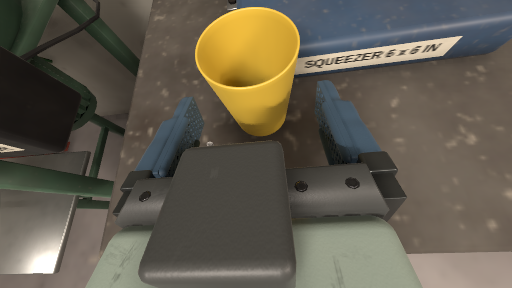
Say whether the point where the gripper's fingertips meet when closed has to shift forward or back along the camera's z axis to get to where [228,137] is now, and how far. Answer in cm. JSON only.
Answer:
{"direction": "forward", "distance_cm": 6.6}

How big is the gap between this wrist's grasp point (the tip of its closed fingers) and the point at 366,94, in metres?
0.142

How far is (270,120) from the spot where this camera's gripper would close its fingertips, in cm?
2.8

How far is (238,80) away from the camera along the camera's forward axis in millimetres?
201

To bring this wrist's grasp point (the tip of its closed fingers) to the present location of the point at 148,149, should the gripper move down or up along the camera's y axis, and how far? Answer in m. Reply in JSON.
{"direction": "down", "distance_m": 0.036}

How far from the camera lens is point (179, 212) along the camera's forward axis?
0.044 m

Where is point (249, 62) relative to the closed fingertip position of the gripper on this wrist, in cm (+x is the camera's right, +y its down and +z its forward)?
(-0.6, -4.8, 3.4)

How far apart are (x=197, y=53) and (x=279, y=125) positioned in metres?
0.106

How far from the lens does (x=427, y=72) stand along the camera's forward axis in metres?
0.215

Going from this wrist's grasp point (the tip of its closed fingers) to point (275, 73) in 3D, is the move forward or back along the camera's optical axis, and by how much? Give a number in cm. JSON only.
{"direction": "forward", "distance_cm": 3.8}

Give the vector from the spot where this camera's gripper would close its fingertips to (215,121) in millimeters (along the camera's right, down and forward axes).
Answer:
(-49, 5, 75)

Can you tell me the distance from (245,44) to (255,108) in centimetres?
6.7

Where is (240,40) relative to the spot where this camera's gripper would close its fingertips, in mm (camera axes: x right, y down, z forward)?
(-13, -58, 11)

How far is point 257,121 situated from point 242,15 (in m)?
0.084

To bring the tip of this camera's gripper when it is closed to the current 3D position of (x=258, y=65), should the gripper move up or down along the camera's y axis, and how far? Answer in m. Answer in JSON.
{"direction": "up", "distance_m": 0.047}

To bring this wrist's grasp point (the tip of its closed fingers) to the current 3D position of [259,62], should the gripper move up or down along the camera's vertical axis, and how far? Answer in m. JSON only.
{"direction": "up", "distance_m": 0.048}

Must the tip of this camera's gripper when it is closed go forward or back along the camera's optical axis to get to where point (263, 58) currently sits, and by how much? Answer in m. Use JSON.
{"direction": "forward", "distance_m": 0.028}

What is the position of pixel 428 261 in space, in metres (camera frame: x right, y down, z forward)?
(0.761, 0.518, 0.838)

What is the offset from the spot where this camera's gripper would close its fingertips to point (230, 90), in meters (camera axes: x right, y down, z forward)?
(-0.016, -0.002, -0.032)

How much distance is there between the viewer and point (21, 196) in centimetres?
51.7
